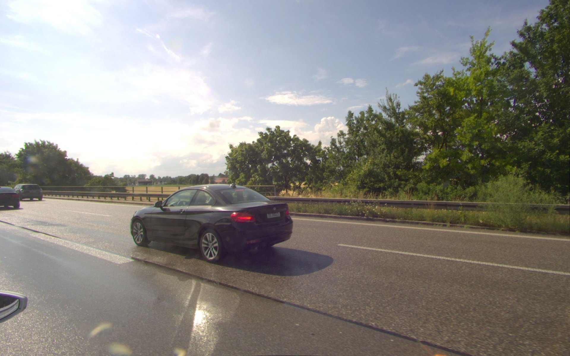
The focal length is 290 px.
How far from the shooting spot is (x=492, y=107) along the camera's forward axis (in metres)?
14.8

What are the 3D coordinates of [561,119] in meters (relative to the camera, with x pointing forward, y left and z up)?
(12.05, -11.42, 2.55)

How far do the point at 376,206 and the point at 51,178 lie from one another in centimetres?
6693

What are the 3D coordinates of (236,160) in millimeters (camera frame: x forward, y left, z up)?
(27112, 4544, 2086)

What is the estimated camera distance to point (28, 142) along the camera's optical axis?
50.7m

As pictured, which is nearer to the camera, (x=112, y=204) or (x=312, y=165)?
(x=112, y=204)

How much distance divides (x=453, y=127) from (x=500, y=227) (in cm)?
669

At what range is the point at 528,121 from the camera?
1226cm

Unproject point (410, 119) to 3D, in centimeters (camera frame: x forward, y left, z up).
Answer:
(1561, -671, 328)

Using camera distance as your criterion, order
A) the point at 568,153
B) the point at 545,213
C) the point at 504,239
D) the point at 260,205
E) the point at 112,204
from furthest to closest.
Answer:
the point at 112,204
the point at 568,153
the point at 545,213
the point at 504,239
the point at 260,205

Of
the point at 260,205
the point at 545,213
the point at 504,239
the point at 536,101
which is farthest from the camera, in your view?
the point at 536,101

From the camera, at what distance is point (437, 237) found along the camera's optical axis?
7.86 meters

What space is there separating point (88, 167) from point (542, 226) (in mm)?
65623

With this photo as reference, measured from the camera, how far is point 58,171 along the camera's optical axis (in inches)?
1990

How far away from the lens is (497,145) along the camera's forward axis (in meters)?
12.8

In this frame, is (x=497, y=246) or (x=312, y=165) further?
(x=312, y=165)

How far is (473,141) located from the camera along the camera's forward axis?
51.3 ft

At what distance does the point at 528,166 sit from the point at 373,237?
864 centimetres

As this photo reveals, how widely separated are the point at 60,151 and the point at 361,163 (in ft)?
181

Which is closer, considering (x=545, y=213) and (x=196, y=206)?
(x=196, y=206)

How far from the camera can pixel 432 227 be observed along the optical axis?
974 cm

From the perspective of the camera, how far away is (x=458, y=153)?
1470cm

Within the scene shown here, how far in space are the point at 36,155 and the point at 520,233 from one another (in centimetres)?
6492
